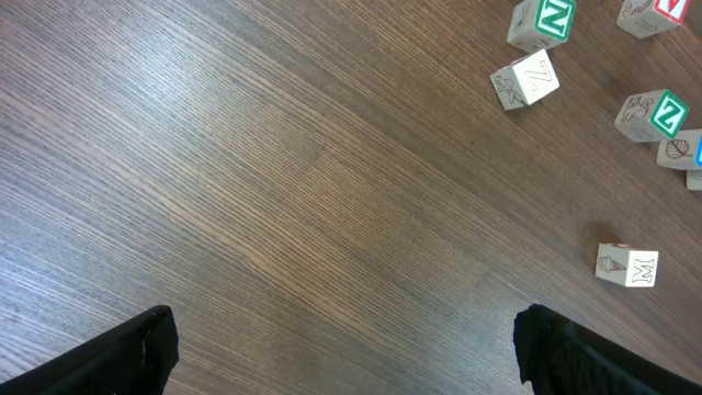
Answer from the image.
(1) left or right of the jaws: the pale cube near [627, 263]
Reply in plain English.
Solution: Aligning the TCP with the pale cube near [627, 263] requires a shift to the right.
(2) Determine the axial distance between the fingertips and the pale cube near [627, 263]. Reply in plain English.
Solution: To be level with the pale cube near [627, 263], the gripper must still advance 16.2 centimetres.
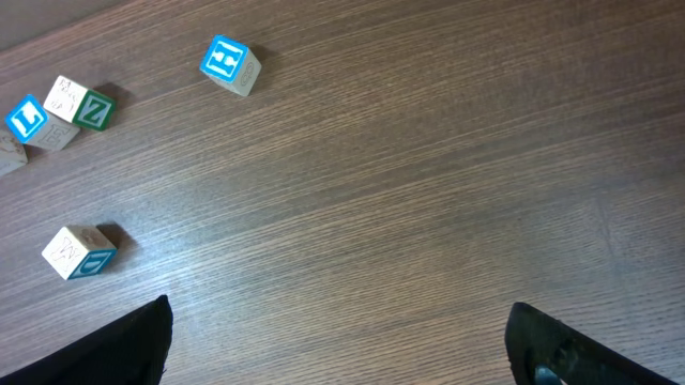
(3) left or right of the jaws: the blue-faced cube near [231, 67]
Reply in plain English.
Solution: Aligning the TCP with the blue-faced cube near [231, 67] requires a shift to the left.
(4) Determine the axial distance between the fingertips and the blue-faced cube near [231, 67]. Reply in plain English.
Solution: To be level with the blue-faced cube near [231, 67], the gripper must still advance 20.2 centimetres.
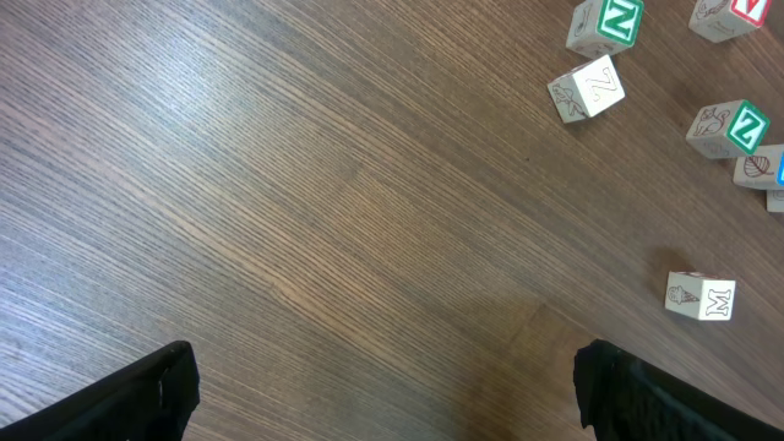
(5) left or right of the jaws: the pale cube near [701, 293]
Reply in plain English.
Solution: Aligning the TCP with the pale cube near [701, 293] requires a shift to the right.
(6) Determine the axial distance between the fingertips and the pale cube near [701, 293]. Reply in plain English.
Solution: To be level with the pale cube near [701, 293], the gripper must still advance 16.2 centimetres.
